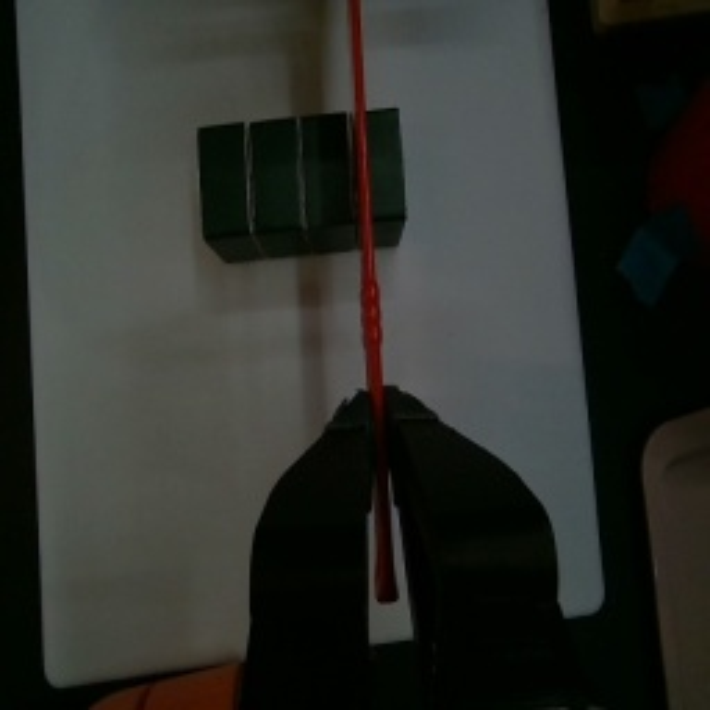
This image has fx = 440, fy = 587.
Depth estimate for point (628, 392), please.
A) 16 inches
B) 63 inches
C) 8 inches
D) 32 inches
C) 8 inches
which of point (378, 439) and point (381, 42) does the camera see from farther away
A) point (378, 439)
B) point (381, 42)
B) point (381, 42)
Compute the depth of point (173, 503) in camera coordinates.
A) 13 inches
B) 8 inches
B) 8 inches
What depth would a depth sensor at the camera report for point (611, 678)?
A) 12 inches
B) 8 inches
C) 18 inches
B) 8 inches
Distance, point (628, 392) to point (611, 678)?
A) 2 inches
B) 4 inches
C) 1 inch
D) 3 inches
B) 4 inches
